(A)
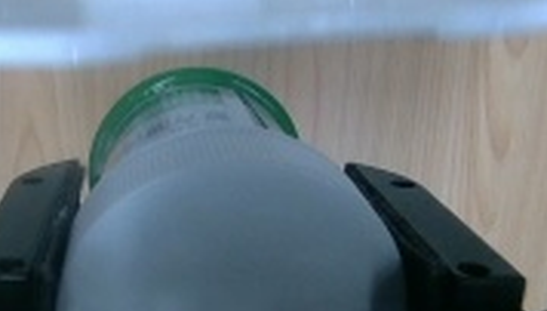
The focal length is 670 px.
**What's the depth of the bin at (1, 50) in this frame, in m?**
About 0.257 metres.

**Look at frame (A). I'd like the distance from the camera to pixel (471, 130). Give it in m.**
Depth: 0.340 metres.

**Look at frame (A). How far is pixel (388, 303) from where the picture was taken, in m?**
0.082 metres, roughly.

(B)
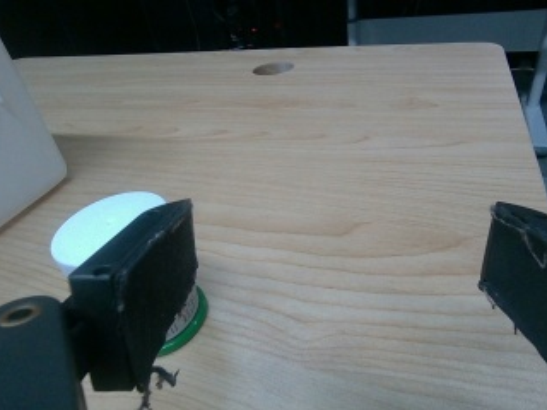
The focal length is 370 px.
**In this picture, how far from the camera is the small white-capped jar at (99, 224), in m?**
Close to 0.139 metres.

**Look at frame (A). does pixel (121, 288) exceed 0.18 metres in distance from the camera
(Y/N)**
N

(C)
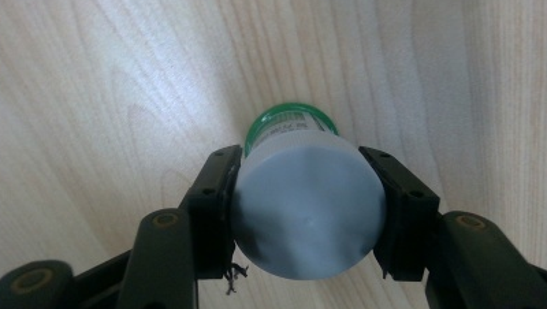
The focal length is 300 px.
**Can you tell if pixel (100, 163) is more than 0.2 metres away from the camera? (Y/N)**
N

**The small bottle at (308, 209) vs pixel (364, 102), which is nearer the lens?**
The small bottle at (308, 209), by the look of it.

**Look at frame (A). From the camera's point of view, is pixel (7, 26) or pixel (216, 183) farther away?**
Pixel (7, 26), by depth.

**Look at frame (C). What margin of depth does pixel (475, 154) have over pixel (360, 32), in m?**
Looks like 0.021 metres.

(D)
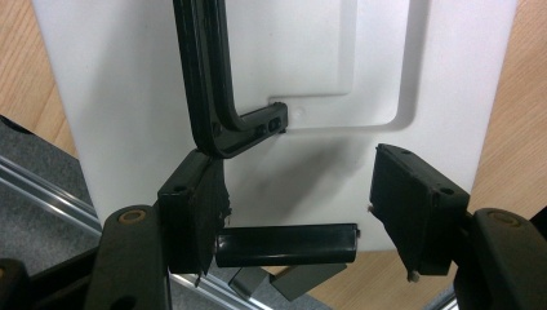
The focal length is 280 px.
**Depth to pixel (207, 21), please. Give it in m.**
That's 0.069 metres.

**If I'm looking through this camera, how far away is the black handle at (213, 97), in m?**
It's roughly 0.076 metres from the lens.

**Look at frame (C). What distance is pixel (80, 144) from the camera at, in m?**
Around 0.121 metres.

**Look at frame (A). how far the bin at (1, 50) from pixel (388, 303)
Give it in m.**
roughly 0.222 metres

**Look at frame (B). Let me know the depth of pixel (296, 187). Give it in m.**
Pixel (296, 187) sits about 0.234 metres away.

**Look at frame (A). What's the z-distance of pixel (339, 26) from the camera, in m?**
I'd estimate 0.303 metres.

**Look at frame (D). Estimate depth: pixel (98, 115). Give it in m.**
That's 0.115 metres.

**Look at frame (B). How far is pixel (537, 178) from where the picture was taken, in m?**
The depth is 0.205 metres.

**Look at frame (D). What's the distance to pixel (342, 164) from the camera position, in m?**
I'd say 0.125 metres.

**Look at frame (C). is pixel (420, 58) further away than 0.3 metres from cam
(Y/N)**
N

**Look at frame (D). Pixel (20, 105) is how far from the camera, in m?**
Depth: 0.139 metres.

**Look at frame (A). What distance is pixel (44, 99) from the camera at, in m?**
Around 0.269 metres.

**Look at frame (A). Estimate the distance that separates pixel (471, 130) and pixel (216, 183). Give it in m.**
The distance is about 0.283 metres.

